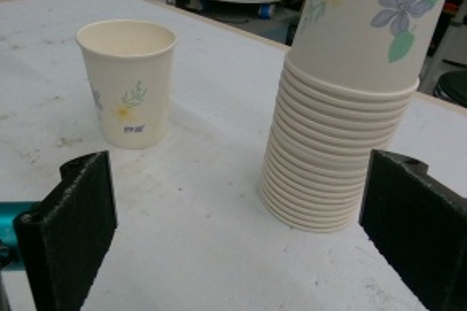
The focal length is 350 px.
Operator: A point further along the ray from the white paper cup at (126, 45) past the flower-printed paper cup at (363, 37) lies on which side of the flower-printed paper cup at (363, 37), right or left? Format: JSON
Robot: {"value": "right"}
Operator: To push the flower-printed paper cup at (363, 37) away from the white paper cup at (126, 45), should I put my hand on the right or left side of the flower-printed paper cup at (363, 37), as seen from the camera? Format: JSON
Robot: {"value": "left"}
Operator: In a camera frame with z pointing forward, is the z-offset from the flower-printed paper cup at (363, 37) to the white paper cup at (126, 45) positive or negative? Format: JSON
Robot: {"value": "positive"}
